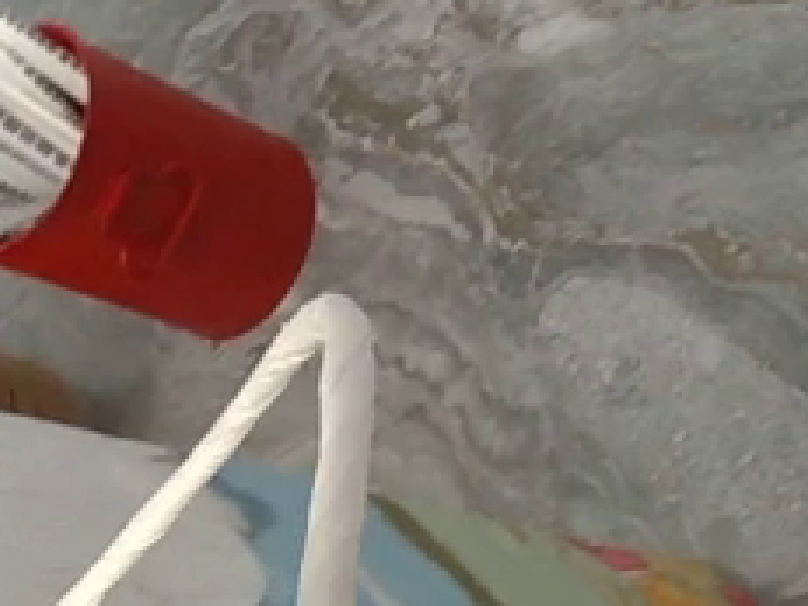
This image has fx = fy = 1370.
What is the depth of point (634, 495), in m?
0.412
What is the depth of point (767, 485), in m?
0.383
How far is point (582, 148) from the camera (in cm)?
46.2
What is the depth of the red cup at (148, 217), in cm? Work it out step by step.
Actual size ≈ 8.3 cm
Opposite edges: (119, 304), (190, 95)
Size in the image = sqrt((190 - 119)^2 + (304 - 95)^2) = 221 px
Distance from the camera = focal length * actual size / size in the image = 1370 * 8.3 / 221 = 51.5 cm
